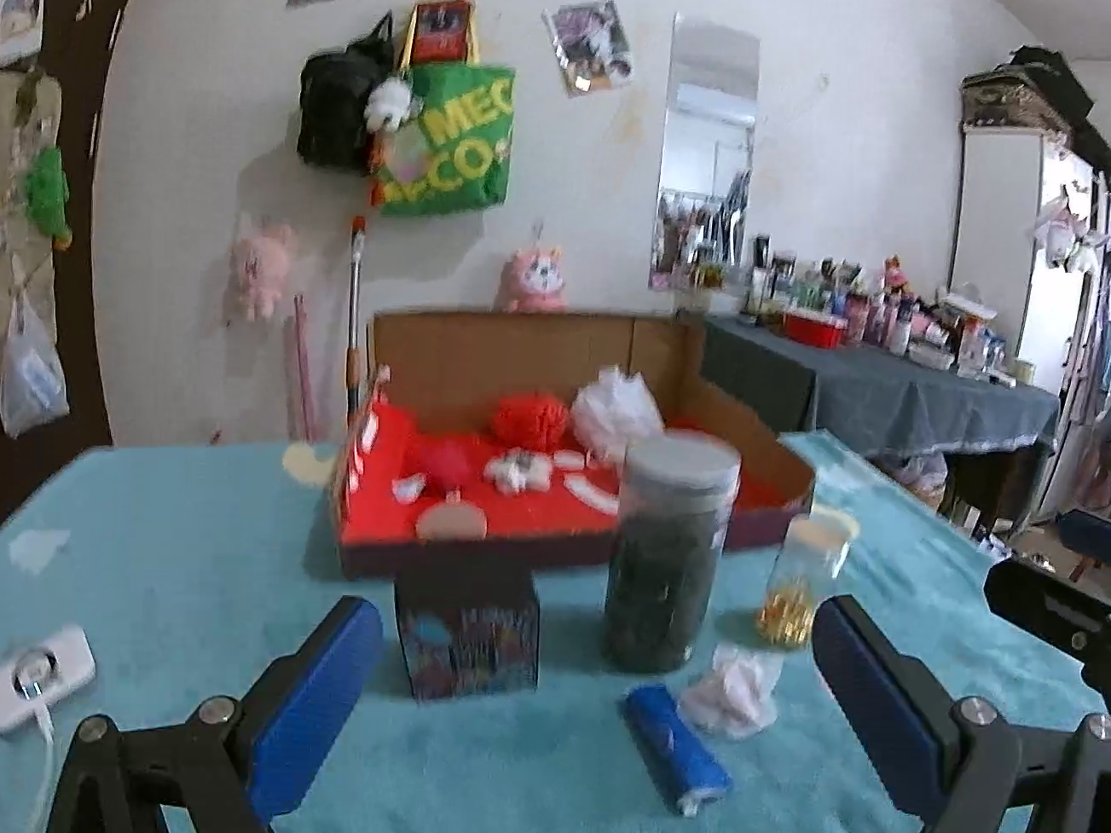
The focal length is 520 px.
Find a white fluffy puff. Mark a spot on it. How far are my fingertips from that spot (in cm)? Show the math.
Where the fingertips would meet: at (594, 586), depth ≈ 13.1 cm
White fluffy puff: at (616, 409), depth ≈ 53.4 cm
Forward = object depth - fingertip depth = 53.4 - 13.1 = 40.3 cm
Right of the fingertips ≈ 2.2 cm
Down from the fingertips ≈ -7.6 cm
Distance = √(forward² + right² + down²) = √(40.3² + 2.2² + (-7.6)²) = 41.1 cm
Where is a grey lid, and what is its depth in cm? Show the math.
Position in the image: (681, 461)
Opposite edges: (627, 450), (739, 469)
Size in pixels = √((739 - 627)² + (469 - 450)²) = 114 px
True size ≈ 5.5 cm
Distance = focal length × true size / size in pixels = 520 × 5.5 / 114 = 25.1 cm
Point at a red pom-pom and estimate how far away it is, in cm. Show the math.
Position in the image: (531, 419)
Opposite edges: (492, 417), (568, 425)
Size in pixels = √((568 - 492)² + (425 - 417)²) = 76 px
True size ≈ 8.2 cm
Distance = focal length × true size / size in pixels = 520 × 8.2 / 76 = 56.1 cm
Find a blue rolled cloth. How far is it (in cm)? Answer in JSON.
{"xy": [678, 746], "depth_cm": 21.5}
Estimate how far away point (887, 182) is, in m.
1.51
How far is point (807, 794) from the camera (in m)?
0.20
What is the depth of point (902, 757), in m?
0.06
